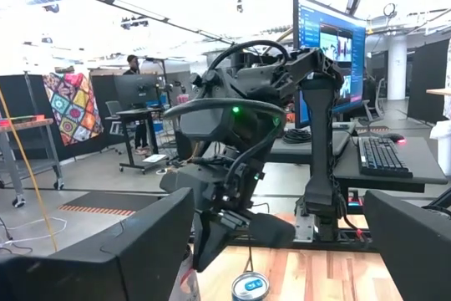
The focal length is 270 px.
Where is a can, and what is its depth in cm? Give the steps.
Pixel: (250, 288)
Edges: (231, 286), (268, 286)
Span in pixels = 268 - 231 = 37 px
Physical span ~ 5.0 cm
Depth = focal length * physical span / span in pixels = 270 * 5.0 / 37 = 36.5 cm
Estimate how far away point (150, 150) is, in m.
4.78
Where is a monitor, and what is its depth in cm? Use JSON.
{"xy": [330, 30], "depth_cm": 103.3}
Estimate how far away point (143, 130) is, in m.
4.59
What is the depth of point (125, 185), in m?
3.64
